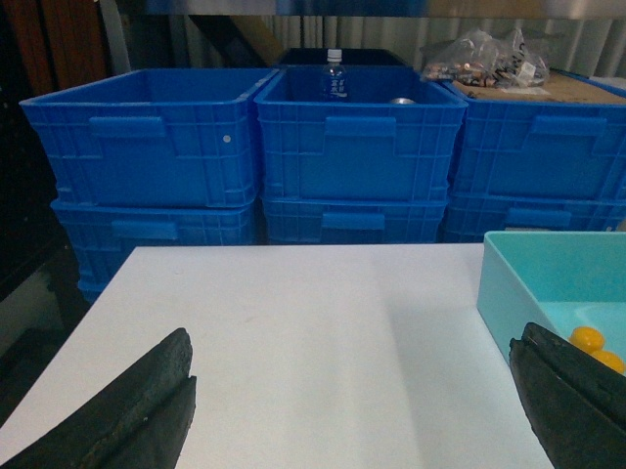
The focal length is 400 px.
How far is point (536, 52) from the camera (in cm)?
84.1
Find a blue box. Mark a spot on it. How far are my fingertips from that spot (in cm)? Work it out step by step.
Where the fingertips would meet: pixel (356, 333), depth ≈ 10.0 cm
Blue box: pixel (144, 137), depth ≈ 55.1 cm
Forward = object depth - fingertip depth = 55.1 - 10.0 = 45.1 cm
Right of the fingertips ≈ -25.8 cm
Down from the fingertips ≈ -17.3 cm
Total distance = sqrt(forward^2 + right^2 + down^2) = sqrt(45.1^2 + (-25.8)^2 + (-17.3)^2) = 54.8 cm
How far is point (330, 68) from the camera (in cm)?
85.9
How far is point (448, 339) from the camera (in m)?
0.449
